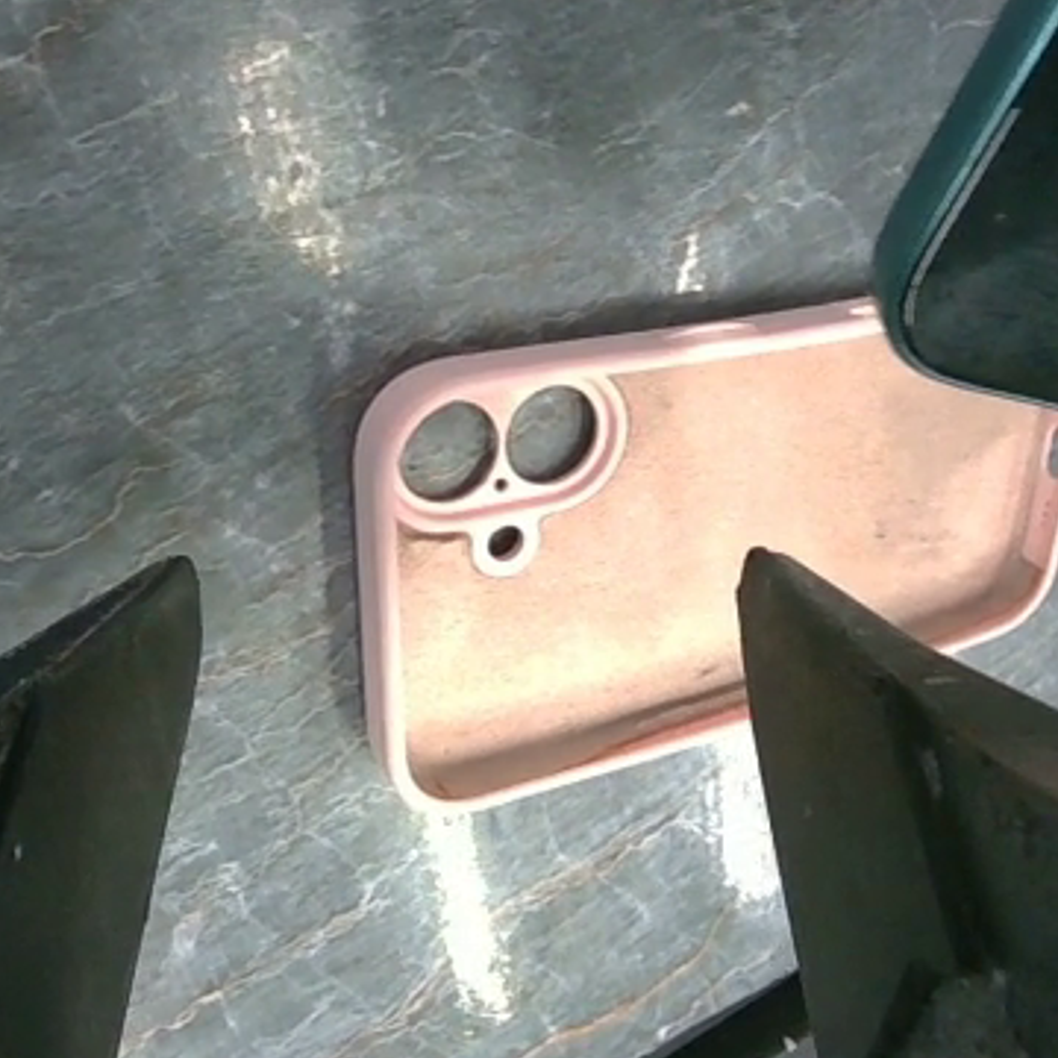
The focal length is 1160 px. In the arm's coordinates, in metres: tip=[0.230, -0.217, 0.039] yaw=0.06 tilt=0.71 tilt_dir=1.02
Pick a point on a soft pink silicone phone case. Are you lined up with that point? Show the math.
Soft pink silicone phone case: pixel (545, 627)
Going straight down, the gripper lands at: (391, 517)
Error right in the picture ≈ 0.028 m
Error up in the picture ≈ -0.027 m
Picture right, in the arm's axes = (cos(yaw), sin(yaw)) = (cos(0.06), sin(0.06)) = (0.998, 0.060)
Picture up, in the arm's axes = (-sin(yaw), cos(yaw)) = (-0.060, 0.998)
Move = error right × picture right + error up × picture up = 0.028 × (0.998, 0.060) + (-0.027) × (-0.060, 0.998) = (0.030, -0.025) m
Target = tip + move = (0.230, -0.217) + (0.030, -0.025) = (0.260, -0.242) m
Distance to move = √(0.030² + (-0.025)²) = 0.039 m
Lined up (within 0.02 m)? 0.039 ≥ 0.02, so no
